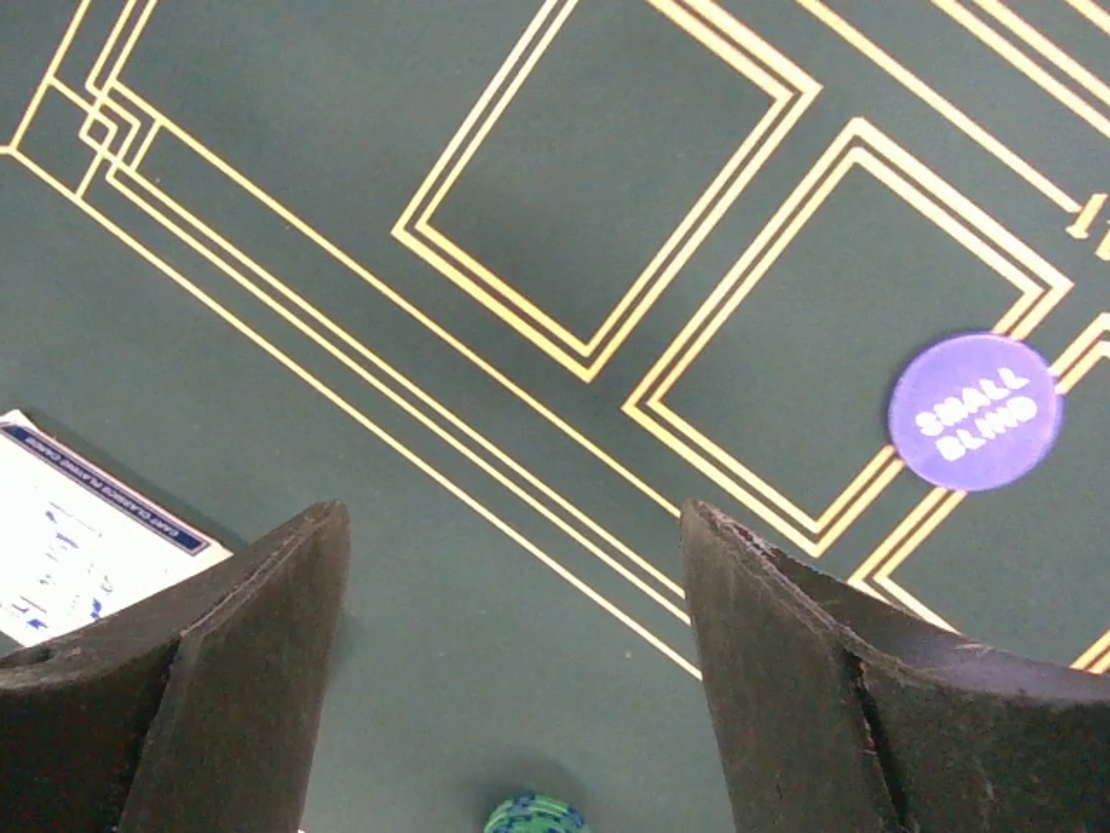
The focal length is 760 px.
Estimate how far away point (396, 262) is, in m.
0.240
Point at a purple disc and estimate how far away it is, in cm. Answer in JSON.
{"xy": [977, 400], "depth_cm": 22.2}
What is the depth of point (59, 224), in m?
0.253
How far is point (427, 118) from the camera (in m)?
0.229
